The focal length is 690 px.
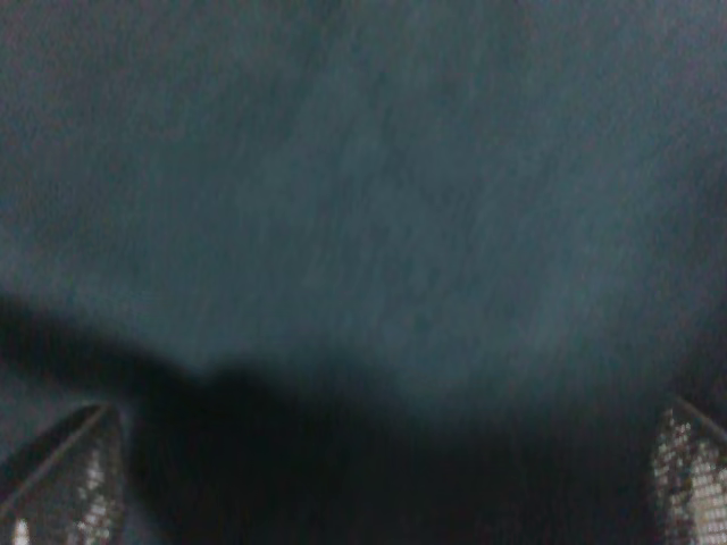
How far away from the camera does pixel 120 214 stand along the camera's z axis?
14.1 cm

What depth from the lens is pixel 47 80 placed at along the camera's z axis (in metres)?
0.133

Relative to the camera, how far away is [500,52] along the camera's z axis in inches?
5.40

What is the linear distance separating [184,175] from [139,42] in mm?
26

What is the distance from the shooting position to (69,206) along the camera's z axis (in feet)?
0.459

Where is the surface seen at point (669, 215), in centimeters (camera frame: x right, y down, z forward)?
(6.5, -1.3, 15.1)

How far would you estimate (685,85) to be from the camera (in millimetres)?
142

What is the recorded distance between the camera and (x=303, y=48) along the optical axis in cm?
13.5

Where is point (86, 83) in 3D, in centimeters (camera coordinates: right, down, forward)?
(-5.4, -3.7, 13.4)

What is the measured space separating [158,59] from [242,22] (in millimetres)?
18

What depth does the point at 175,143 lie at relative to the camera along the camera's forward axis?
0.139 meters

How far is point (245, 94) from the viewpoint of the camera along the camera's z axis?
0.450 ft

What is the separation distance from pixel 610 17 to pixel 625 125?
0.022 m

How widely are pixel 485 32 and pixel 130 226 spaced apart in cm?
8.1

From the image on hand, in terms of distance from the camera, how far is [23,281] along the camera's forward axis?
0.142 meters

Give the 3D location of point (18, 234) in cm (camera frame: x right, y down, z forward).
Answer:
(-7.0, -0.8, 14.0)

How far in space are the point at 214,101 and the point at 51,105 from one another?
0.031m
